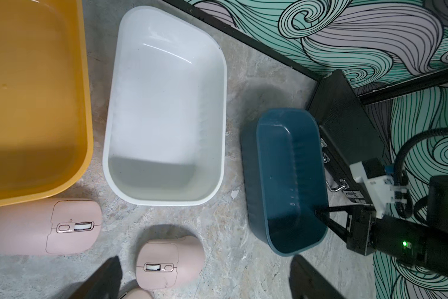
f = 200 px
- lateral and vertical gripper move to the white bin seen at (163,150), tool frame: Left by 65 millimetres / down by 61 millimetres
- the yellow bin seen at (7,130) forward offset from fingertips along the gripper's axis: 150 millimetres
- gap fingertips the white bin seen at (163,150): 240 millimetres
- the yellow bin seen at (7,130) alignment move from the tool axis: Left by 223 millimetres / up by 1 millimetre
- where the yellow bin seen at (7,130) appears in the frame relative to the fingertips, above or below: Above
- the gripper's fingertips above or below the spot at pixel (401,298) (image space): Above
